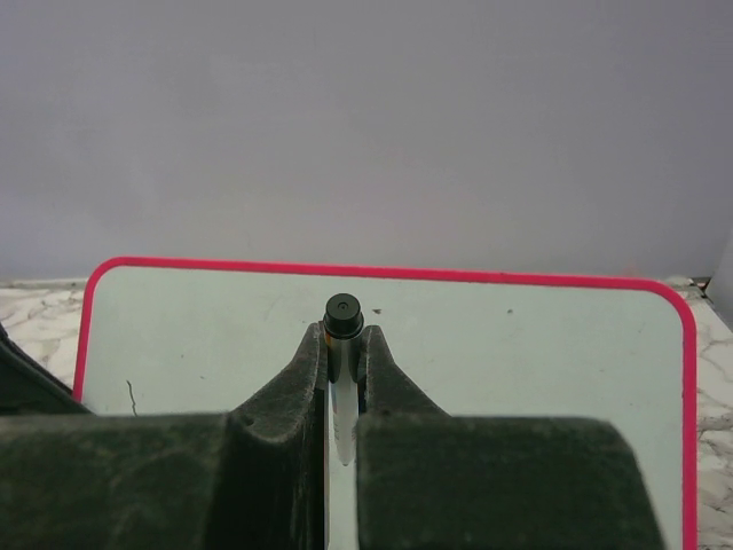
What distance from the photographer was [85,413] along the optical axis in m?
0.27

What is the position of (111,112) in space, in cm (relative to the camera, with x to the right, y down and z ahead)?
(-34.3, -21.9, 58.8)

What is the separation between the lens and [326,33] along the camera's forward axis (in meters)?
0.51

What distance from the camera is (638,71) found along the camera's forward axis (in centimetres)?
50.0

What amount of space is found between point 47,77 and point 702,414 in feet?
2.79

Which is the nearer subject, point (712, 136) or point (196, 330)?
point (196, 330)

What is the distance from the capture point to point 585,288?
0.751 ft

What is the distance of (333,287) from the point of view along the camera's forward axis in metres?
0.25

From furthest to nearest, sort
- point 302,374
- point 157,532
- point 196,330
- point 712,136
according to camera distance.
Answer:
point 712,136 → point 196,330 → point 302,374 → point 157,532

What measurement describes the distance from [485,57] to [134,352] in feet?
1.54

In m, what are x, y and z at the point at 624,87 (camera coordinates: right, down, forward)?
(0.293, -0.219, 0.510)

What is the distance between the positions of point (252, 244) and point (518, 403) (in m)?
0.53

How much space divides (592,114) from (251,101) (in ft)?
1.37

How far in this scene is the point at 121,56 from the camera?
54.6 cm

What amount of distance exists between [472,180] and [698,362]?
1.102 feet

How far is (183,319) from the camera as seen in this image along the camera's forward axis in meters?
0.27

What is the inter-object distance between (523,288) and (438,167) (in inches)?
15.13

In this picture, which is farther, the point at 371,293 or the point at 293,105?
the point at 293,105

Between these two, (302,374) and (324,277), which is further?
(324,277)

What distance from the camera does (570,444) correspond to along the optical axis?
0.112 feet

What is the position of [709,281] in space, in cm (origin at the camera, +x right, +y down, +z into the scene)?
(48.5, 0.4, 63.3)

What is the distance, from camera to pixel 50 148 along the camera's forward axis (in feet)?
2.05

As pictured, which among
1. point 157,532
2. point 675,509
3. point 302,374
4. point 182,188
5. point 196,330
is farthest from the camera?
point 182,188
